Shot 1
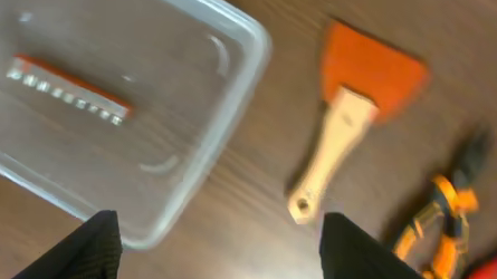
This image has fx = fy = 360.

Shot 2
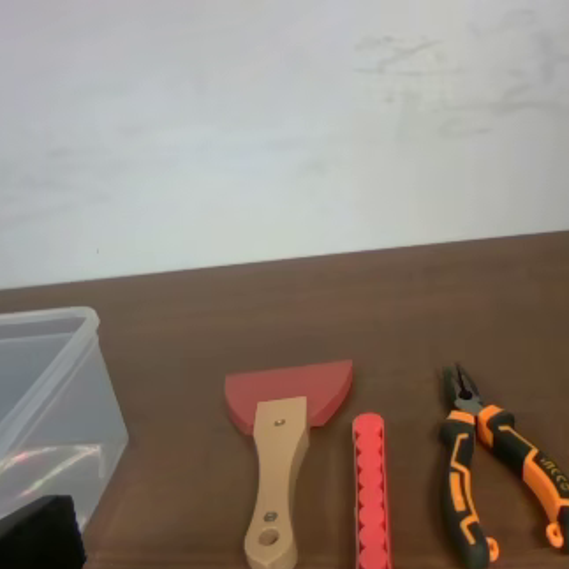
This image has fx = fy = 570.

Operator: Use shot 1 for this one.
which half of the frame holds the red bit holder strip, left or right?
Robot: Left
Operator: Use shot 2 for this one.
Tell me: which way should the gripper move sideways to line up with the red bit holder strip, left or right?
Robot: Right
